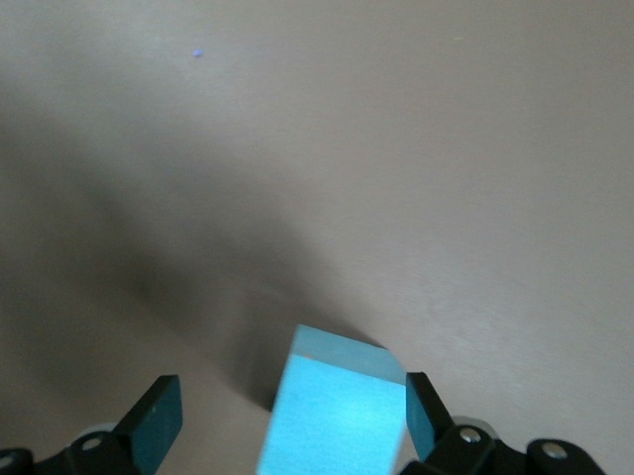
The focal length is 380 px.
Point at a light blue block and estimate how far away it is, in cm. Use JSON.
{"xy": [338, 420], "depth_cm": 17.5}
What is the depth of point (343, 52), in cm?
23.7
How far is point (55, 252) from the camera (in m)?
0.24
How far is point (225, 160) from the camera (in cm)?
23.7
